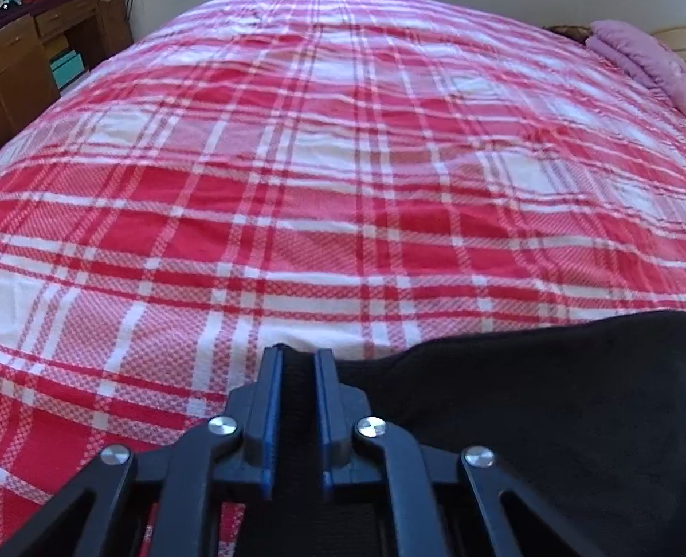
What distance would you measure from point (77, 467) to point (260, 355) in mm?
90

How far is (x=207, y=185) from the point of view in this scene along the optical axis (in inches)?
7.76

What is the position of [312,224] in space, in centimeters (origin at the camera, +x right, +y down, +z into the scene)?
(-1.6, -2.9, 18.9)

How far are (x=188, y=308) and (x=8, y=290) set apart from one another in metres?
0.112

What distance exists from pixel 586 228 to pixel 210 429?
0.267 meters

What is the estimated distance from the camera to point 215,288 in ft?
0.501

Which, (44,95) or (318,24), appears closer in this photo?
(318,24)

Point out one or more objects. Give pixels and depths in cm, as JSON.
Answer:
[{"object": "bed", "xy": [308, 165], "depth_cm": 22.3}]

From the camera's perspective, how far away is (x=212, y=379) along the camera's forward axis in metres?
0.126

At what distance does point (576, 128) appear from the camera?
13.05 inches

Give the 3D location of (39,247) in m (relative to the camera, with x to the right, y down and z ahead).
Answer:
(-0.169, -0.016, 0.143)

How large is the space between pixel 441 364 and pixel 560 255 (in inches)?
4.89

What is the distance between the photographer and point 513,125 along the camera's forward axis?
0.980ft

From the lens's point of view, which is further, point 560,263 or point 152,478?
point 560,263

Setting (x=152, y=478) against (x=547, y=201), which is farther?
(x=547, y=201)

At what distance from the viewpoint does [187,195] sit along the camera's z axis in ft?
0.618

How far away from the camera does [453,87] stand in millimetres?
337

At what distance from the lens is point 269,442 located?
73 mm
